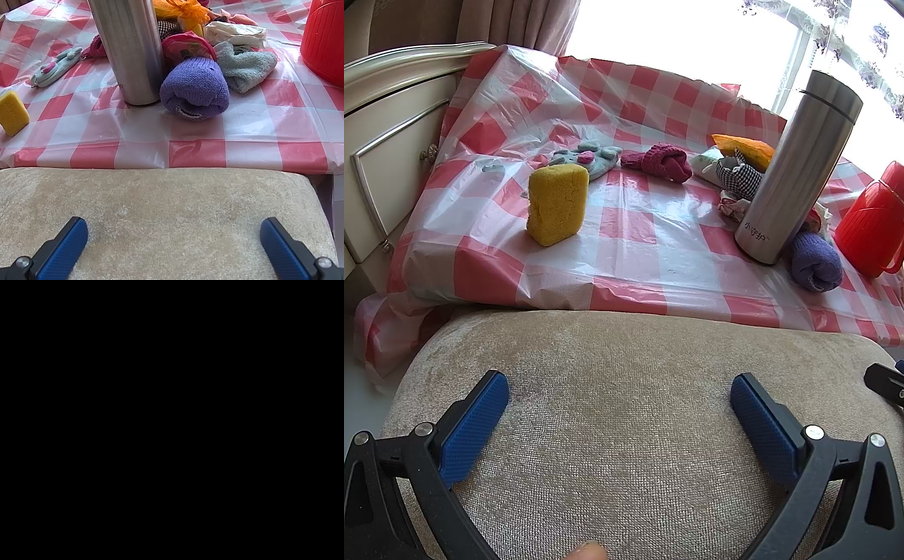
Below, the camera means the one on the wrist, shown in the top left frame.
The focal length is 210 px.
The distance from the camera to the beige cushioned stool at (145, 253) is 107 mm.
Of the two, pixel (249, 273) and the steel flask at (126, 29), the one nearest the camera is pixel (249, 273).
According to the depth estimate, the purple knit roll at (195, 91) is 188 mm from the camera.
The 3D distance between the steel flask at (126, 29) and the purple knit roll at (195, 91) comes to 90 mm.
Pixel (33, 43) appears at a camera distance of 372 mm.
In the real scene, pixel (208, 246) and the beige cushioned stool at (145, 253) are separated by 38 mm, point to point.
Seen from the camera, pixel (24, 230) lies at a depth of 118 mm.
